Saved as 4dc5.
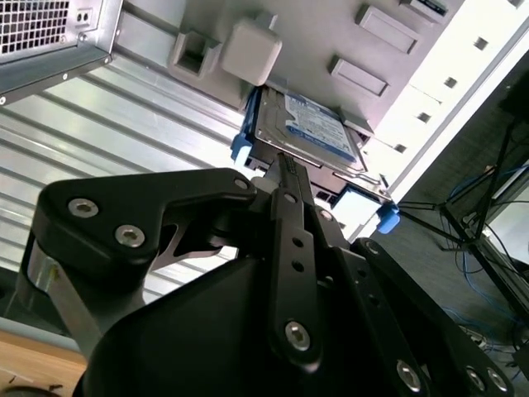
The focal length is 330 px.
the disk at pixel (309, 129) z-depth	24.4 centimetres
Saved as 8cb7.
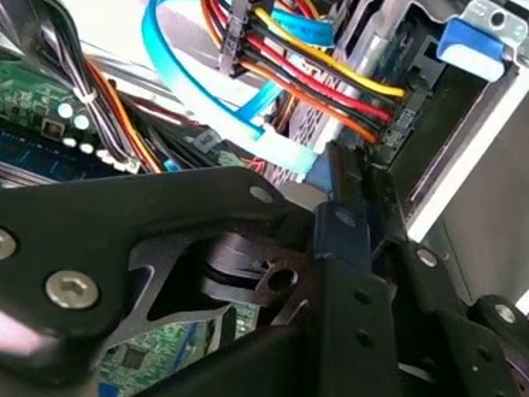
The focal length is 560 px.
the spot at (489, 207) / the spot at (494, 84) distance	11.3 centimetres
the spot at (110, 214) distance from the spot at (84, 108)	22.8 centimetres
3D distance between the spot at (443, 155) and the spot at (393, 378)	9.9 centimetres
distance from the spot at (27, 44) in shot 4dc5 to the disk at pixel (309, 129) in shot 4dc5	20.0 centimetres
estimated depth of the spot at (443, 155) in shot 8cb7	16.1 centimetres
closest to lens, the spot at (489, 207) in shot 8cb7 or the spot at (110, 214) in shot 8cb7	the spot at (110, 214) in shot 8cb7
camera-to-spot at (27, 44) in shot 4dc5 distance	21.5 centimetres
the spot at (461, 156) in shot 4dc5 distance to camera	121.7 centimetres
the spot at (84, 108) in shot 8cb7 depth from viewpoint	30.2 centimetres
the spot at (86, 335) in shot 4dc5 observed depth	6.7 centimetres
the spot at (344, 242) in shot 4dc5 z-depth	11.3 centimetres
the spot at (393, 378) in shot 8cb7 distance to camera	7.6 centimetres
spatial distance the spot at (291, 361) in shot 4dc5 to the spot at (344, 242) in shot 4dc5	6.1 centimetres
